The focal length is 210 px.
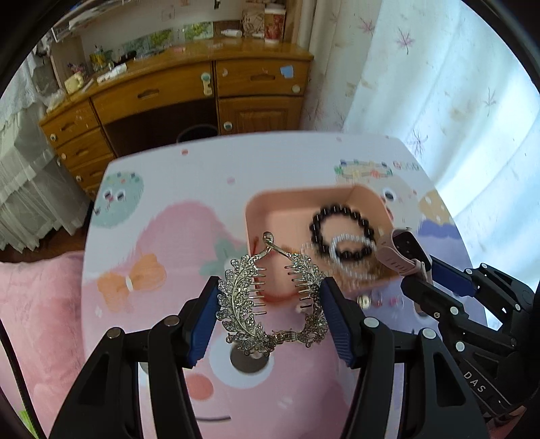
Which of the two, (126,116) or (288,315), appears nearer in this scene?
(288,315)

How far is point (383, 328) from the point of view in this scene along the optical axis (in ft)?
0.23

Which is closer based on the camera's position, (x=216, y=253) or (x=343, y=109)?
(x=216, y=253)

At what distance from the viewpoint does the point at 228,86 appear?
60.8 cm

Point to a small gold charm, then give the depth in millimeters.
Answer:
[363, 301], 225 millimeters

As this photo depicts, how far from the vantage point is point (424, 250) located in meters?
0.13

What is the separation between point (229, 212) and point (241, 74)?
1.950ft

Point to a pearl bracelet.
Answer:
[351,238]

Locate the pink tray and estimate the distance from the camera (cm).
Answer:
[287, 198], 25.5 cm

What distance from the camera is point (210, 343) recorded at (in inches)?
7.72

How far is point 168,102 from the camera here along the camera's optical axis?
59.8 cm

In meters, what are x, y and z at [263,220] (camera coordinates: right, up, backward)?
(-0.007, 0.012, -0.271)

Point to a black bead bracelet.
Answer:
(317, 223)

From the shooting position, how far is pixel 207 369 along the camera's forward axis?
181 millimetres

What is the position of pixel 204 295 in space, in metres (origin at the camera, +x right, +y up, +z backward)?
(-0.033, -0.034, -0.099)

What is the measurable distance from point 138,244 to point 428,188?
54.0cm

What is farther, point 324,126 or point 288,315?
point 324,126

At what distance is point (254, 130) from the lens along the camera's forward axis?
807 millimetres

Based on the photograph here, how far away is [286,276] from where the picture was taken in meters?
0.24

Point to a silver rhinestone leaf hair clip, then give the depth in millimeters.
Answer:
[240,301], 112 millimeters

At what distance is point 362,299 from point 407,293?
0.346 feet

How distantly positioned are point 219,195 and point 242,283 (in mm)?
196
